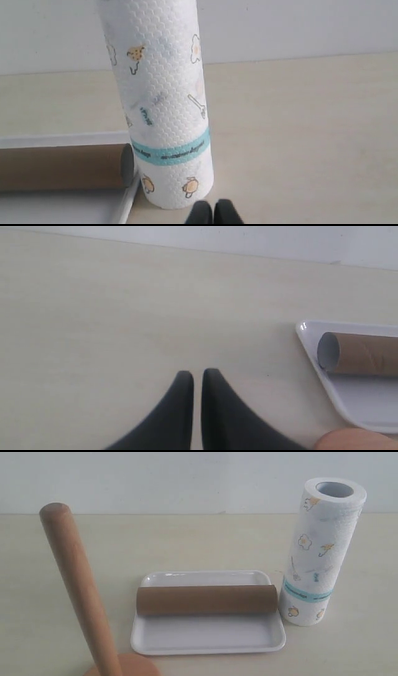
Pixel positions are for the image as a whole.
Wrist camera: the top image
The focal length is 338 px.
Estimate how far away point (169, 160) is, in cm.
32.9
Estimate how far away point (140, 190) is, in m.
0.39
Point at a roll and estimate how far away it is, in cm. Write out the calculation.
Pixel: (161, 94)
Edge pixels: (120, 97), (204, 88)
Span in pixels = sqrt((204 - 120)**2 + (97 - 88)**2) = 84 px
Actual span ~ 7.7 cm
Depth = focal length * actual span / span in pixels = 338 * 7.7 / 84 = 31.0 cm
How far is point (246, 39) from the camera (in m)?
0.65
